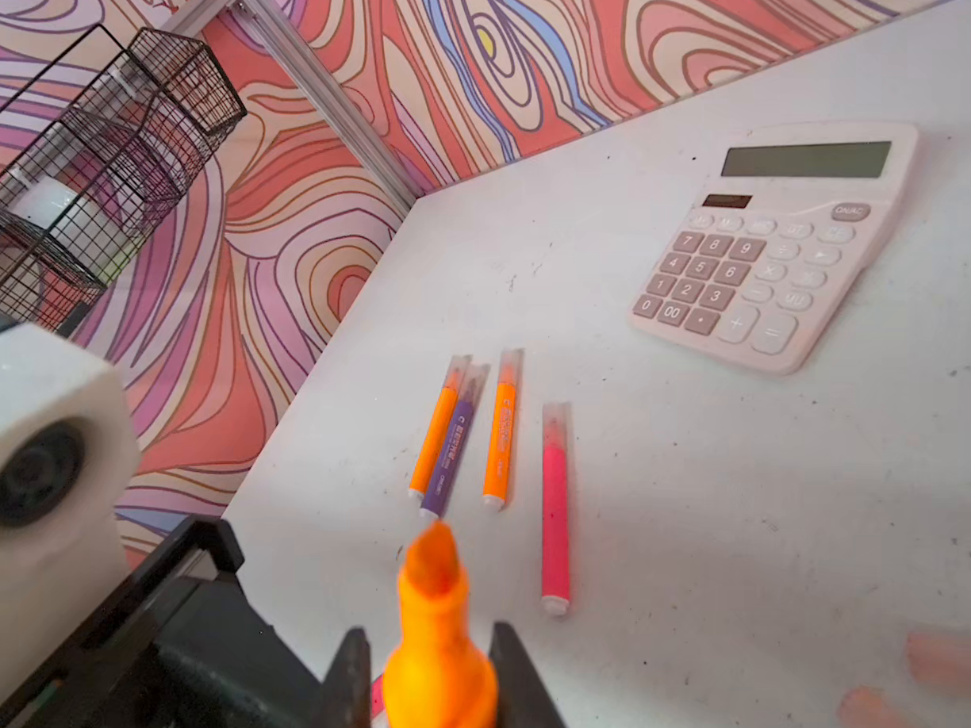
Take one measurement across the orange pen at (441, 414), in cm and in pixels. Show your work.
Actual size ≈ 13.3 cm
Opposite edges: (415, 497), (461, 355)
Size in the image = √((461 - 415)² + (497 - 355)²) = 149 px
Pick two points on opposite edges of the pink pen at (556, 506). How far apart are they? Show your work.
Actual size ≈ 13.2 cm
Opposite edges: (556, 404), (556, 615)
Size in the image = 615 - 404 = 211 px
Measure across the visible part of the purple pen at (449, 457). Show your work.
Actual size ≈ 13.2 cm
Opposite edges: (431, 513), (478, 367)
Size in the image = √((478 - 431)² + (513 - 367)²) = 153 px
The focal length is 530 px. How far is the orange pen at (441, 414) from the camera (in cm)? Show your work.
Distance = focal length · actual size / size in the image = 530 · 13.3 / 149 = 47.3 cm
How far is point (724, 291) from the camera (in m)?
0.33
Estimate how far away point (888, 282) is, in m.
0.28
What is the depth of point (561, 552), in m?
0.31
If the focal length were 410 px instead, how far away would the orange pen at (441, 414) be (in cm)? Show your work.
Distance = focal length · actual size / size in the image = 410 · 13.3 / 149 = 36.6 cm
